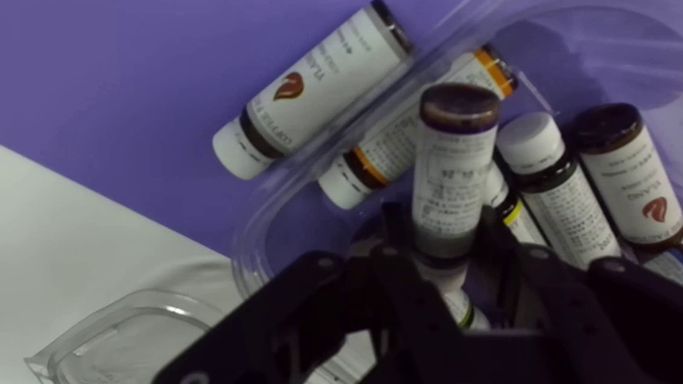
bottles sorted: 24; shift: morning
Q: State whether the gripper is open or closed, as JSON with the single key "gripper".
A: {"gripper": "closed"}
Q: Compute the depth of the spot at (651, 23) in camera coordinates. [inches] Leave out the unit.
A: 6.2
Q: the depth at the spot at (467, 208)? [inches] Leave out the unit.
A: 5.6
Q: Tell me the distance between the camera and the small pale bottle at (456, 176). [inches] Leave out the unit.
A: 5.3
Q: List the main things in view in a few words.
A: Small labelled bottles, clear plastic containers, black gripper, purple and white surface
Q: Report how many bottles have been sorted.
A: 24 bottles have been sorted.
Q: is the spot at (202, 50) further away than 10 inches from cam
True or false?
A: false
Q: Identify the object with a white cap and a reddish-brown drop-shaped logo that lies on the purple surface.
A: It is a small dark bottle with a white label.
